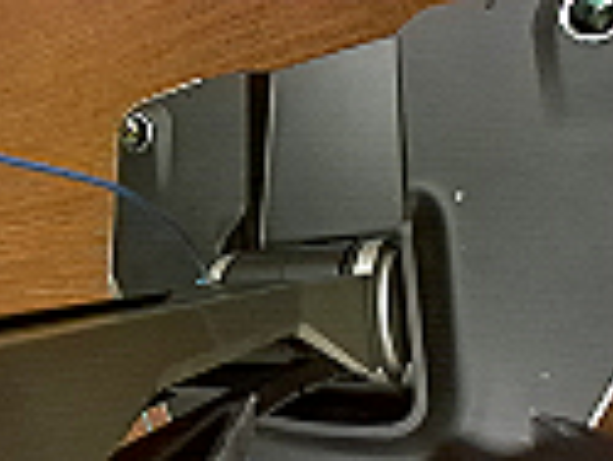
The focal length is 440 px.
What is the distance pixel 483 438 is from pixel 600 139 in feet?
0.901

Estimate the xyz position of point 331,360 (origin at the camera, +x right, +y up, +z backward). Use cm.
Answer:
(1.7, -9.1, -30.9)

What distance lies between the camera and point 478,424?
376mm

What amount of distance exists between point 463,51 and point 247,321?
34.6 cm

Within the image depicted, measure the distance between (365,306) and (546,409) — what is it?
0.181 meters

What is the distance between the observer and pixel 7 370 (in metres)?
0.135

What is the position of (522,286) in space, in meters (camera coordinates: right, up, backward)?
(0.186, -0.049, -0.374)

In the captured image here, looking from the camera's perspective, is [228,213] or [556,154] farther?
[228,213]

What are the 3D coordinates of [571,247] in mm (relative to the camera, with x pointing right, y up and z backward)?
(224, -15, -364)

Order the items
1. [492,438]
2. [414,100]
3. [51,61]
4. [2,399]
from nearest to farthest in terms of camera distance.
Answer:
[2,399]
[492,438]
[414,100]
[51,61]

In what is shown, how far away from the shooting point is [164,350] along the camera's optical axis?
0.186 metres

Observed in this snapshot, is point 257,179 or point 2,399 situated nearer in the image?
point 2,399

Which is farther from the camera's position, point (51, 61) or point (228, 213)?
point (51, 61)

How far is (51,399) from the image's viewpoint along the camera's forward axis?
0.145 meters

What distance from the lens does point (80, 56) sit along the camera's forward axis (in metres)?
1.047

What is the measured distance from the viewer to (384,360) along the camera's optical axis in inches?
13.50

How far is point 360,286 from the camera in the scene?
13.18 inches

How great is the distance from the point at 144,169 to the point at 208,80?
5.83 inches

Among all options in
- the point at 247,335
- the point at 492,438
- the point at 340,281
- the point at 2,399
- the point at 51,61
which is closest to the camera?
the point at 2,399

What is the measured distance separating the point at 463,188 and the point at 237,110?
294 millimetres

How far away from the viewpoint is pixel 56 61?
1.060m

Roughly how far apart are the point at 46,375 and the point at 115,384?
1.03 inches

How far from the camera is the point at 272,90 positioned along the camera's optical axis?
57.7 centimetres
